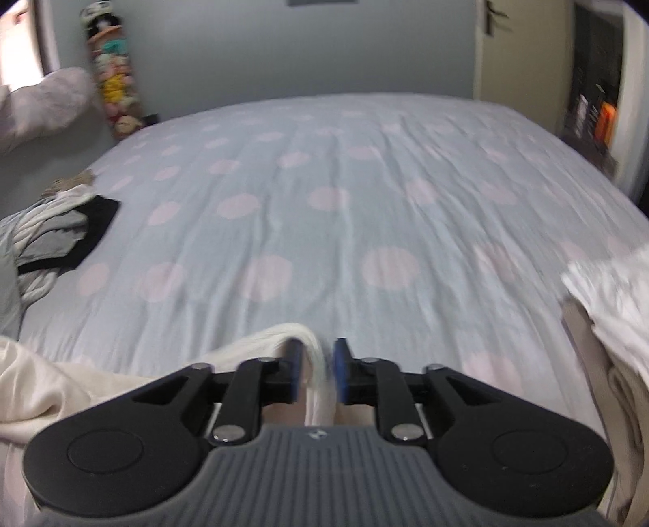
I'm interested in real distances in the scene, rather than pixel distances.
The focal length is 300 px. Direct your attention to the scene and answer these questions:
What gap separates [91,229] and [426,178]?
0.637m

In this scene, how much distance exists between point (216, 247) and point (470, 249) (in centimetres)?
33.9

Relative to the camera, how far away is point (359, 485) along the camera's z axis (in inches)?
1.66

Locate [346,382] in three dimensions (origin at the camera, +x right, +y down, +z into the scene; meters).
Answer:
(0.009, 0.034, 0.090)

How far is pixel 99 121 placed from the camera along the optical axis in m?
1.575

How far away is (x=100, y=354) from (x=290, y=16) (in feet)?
6.426

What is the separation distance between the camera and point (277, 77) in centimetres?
161.7

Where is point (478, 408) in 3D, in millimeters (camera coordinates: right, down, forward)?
(38, 33, 61)

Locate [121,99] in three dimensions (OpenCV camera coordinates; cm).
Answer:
(-139.5, -122.5, 154.9)

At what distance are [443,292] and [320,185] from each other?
285 mm

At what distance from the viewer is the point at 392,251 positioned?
1.197 feet

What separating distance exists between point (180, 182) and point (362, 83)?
59.74 inches

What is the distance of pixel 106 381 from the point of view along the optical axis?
24.6cm

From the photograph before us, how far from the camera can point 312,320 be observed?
0.968 feet

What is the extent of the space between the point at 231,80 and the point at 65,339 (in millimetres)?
1917

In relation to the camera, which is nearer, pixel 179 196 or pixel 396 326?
pixel 396 326

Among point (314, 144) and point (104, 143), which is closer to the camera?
point (314, 144)

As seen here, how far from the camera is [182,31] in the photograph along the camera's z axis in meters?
1.372

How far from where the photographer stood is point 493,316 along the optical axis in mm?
279

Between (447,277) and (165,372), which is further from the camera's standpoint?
(447,277)

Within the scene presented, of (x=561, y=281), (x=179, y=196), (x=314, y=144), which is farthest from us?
(x=314, y=144)

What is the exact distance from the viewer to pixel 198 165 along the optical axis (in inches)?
24.72

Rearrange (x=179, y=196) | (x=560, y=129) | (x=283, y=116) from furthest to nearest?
(x=560, y=129) → (x=283, y=116) → (x=179, y=196)
